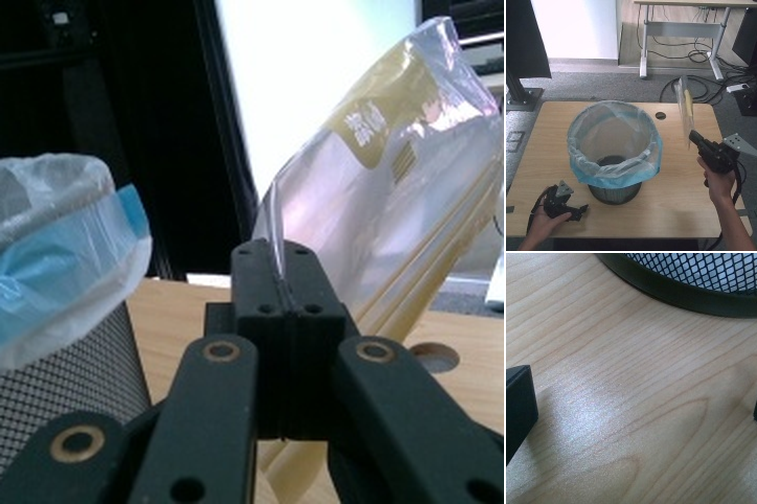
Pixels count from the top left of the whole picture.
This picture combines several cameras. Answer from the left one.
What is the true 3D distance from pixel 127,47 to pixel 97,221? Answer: Around 153.1 centimeters.
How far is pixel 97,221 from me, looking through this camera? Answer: Its depth is about 19.6 centimeters.
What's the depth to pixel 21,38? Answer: About 132.7 centimeters.
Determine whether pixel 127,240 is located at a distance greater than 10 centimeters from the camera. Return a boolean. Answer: True
